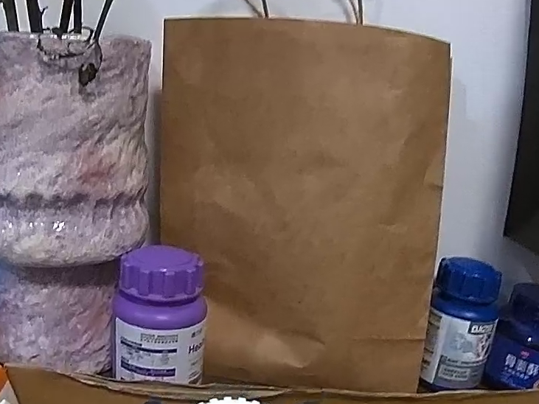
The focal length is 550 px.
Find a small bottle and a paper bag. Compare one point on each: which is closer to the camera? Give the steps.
Small bottle: pixel (464, 312), depth ≈ 39.2 cm
Paper bag: pixel (301, 136), depth ≈ 34.9 cm
Depths: 34.9 < 39.2
Answer: paper bag
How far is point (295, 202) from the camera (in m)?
0.360
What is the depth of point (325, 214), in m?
0.358
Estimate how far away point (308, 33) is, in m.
0.328
